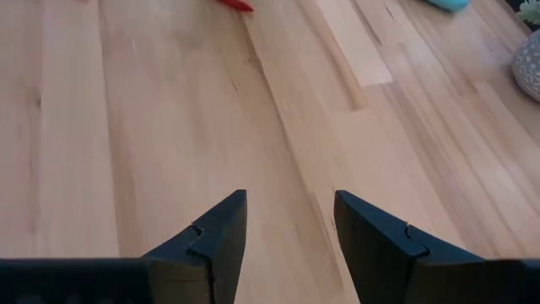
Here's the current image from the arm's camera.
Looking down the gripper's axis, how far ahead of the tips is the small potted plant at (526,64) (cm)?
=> 21.2 centimetres
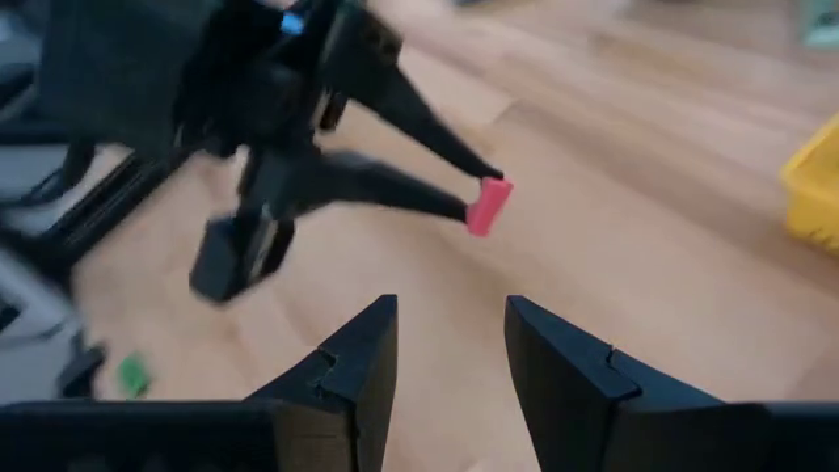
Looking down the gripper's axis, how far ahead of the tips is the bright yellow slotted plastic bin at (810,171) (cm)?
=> 12.0 centimetres
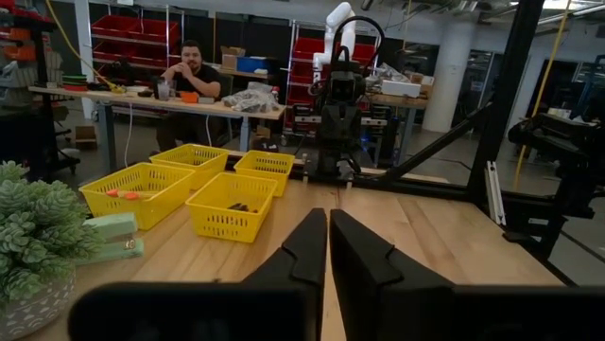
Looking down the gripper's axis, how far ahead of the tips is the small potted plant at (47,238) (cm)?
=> 12.4 centimetres
